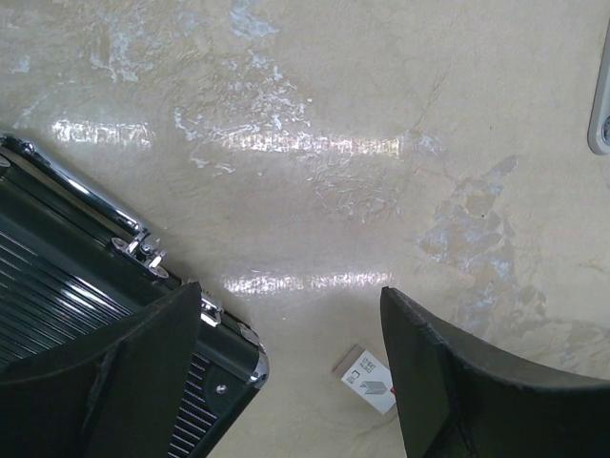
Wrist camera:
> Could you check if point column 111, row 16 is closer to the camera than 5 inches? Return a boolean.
False
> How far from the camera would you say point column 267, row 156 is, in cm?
Approx. 25.7 centimetres.
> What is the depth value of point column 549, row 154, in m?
Approx. 0.326 metres.
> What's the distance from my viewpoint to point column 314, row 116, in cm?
Approx. 26.2 centimetres.
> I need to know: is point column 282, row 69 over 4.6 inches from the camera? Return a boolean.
True
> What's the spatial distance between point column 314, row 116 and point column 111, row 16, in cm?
Approx. 13.7 centimetres.
